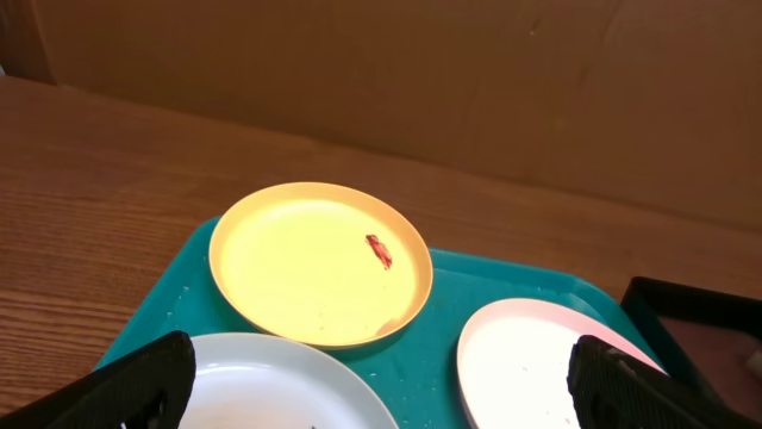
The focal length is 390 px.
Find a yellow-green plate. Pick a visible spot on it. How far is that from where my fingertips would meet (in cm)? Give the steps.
Where the fingertips would meet: at (379, 352), depth ≈ 9.5 cm
Yellow-green plate: at (305, 279), depth ≈ 32.3 cm
Ahead = object depth - fingertip depth = 32.3 - 9.5 = 22.8 cm
Right of the fingertips ≈ -6.4 cm
Down from the fingertips ≈ 1.9 cm
Distance = √(ahead² + right² + down²) = √(22.8² + (-6.4)² + 1.9²) = 23.8 cm
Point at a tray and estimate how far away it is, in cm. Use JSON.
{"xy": [406, 370], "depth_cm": 28.0}
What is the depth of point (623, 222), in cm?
60.6
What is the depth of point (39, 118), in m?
0.460
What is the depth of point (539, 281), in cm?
40.2
